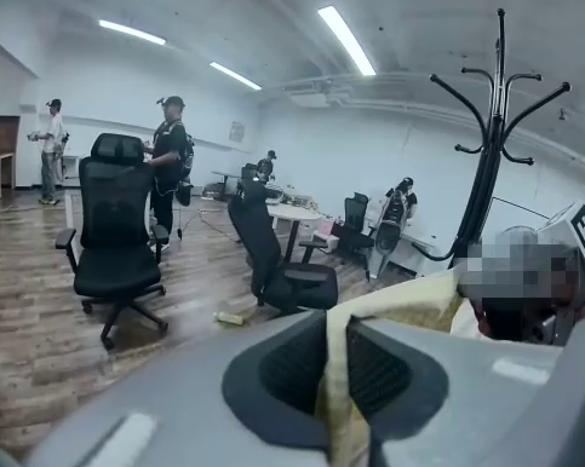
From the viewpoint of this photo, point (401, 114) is 254 cm away.
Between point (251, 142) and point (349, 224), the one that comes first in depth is point (349, 224).
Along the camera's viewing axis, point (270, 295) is 110 cm out.
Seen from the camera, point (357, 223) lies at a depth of 292 cm.
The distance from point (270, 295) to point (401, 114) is 359 cm.
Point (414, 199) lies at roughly 219 cm from the camera.
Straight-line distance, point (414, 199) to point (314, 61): 302 cm.
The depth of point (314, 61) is 250 cm.
